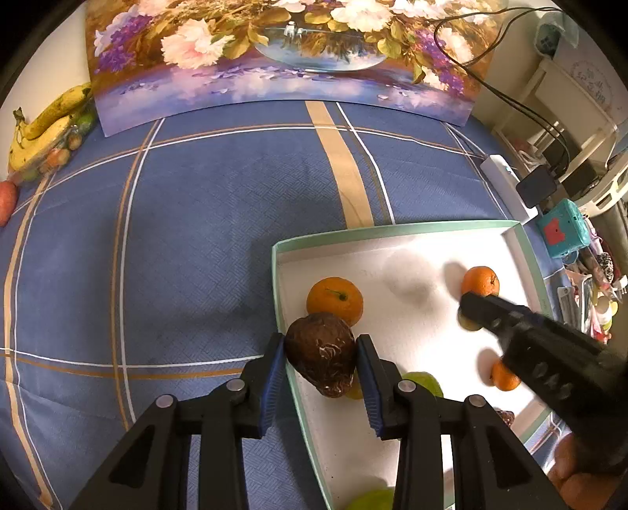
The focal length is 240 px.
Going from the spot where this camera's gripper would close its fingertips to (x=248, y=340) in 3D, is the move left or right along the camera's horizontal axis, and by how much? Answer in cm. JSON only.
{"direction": "left", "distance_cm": 4.6}

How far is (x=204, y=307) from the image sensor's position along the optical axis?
0.154 meters

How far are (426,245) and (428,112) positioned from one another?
26.6cm

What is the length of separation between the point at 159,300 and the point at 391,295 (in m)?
0.175

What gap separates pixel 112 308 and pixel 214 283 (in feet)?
0.307

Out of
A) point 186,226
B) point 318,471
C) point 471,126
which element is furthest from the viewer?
point 471,126

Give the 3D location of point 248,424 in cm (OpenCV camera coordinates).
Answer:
(-2.1, 4.5, 6.0)

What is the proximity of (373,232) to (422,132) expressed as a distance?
0.234 meters

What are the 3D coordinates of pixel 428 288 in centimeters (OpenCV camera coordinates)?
(9.3, 1.1, 18.8)

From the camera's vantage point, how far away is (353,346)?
4.32 inches

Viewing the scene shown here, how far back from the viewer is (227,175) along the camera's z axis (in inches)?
7.53

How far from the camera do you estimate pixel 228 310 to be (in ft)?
0.514

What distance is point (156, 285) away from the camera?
0.151 metres

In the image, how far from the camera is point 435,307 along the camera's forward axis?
7.20 inches

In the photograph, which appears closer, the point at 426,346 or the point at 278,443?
the point at 278,443

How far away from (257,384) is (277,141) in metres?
0.225

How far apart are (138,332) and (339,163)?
22.7 cm

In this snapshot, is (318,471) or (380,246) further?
(380,246)

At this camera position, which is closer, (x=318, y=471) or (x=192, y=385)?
(x=318, y=471)

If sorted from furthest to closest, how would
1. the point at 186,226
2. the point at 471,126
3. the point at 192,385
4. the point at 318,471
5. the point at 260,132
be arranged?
the point at 471,126, the point at 260,132, the point at 186,226, the point at 192,385, the point at 318,471

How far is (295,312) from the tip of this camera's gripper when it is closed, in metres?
0.036

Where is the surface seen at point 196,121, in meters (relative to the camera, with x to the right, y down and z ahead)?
(-0.144, -0.183, 0.216)

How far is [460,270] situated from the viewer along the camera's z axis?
0.201 metres

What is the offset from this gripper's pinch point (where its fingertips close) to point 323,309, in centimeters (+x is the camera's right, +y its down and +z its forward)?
(0.4, -1.5, 1.2)

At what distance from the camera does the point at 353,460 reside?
0.132 metres

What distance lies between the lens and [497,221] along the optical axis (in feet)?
0.670

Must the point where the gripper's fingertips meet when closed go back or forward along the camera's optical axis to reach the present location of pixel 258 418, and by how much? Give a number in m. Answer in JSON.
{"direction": "back", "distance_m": 0.068}
